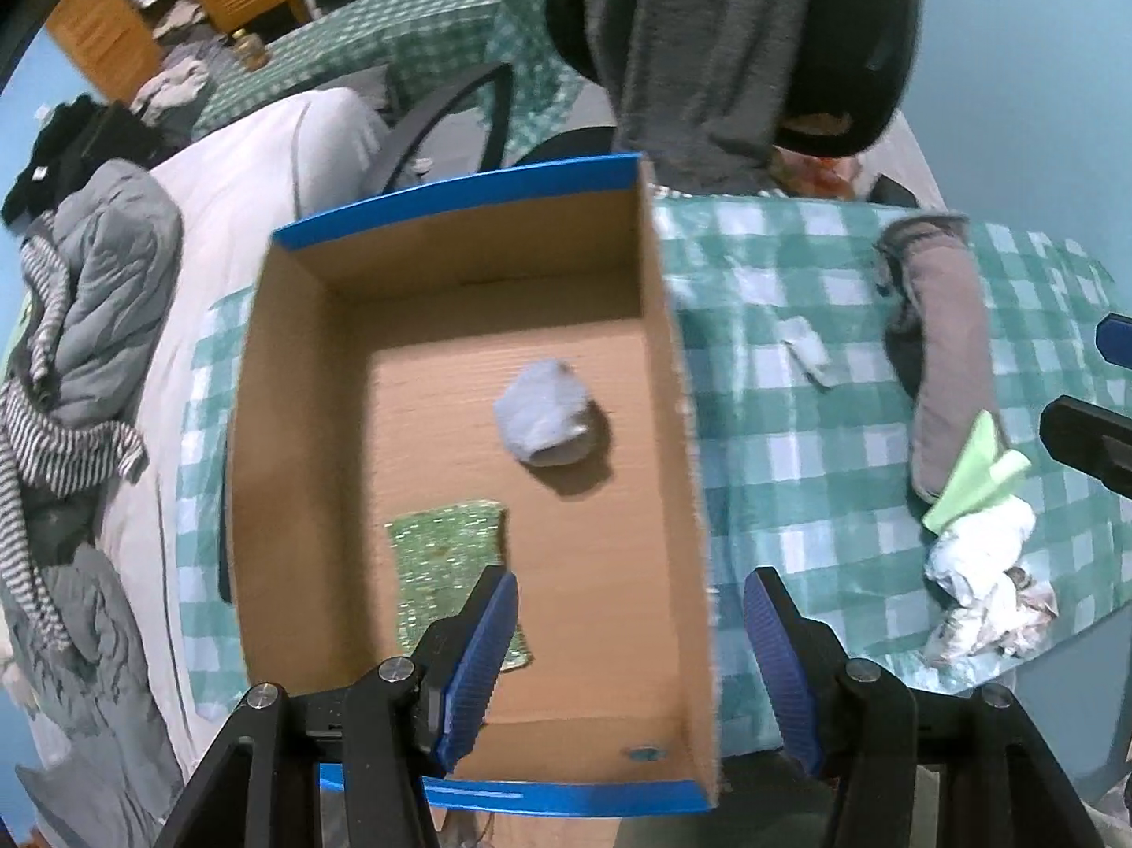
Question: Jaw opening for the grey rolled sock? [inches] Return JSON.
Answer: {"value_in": 2.2}

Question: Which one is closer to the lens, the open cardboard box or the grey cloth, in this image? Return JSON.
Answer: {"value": "grey cloth"}

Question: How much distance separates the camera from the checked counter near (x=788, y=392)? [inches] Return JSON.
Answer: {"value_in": 11.9}

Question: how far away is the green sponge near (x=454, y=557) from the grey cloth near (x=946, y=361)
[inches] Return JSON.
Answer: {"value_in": 12.6}

